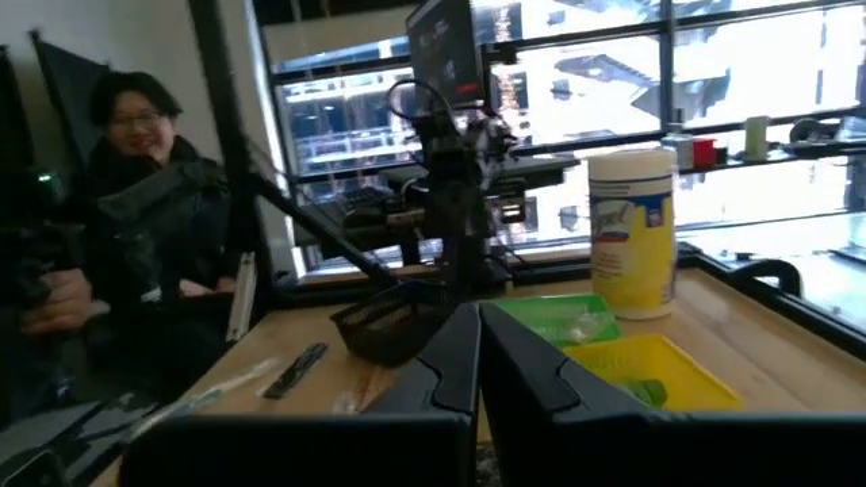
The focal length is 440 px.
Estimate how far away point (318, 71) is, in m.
3.13
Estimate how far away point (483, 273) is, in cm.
71.6
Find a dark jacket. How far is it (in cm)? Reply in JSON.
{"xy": [196, 249], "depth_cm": 91.1}
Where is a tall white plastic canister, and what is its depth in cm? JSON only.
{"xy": [632, 175], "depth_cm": 52.1}
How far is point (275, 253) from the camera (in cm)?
75.9
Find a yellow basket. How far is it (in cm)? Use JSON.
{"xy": [642, 357], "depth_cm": 40.4}
